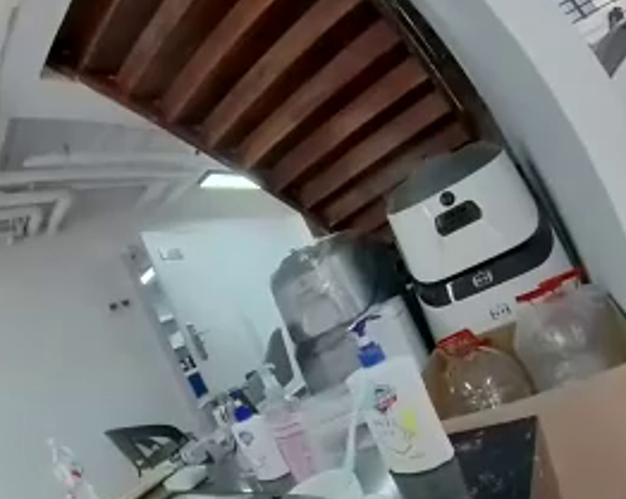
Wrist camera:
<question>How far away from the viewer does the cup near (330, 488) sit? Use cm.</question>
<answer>29.6</answer>
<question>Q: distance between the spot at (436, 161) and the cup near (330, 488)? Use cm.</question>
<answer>122.2</answer>
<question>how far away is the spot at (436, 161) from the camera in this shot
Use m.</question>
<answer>1.301</answer>
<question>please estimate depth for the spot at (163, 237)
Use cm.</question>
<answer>311.3</answer>
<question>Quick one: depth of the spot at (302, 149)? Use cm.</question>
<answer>231.8</answer>
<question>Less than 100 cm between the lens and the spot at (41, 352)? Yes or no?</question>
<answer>no</answer>
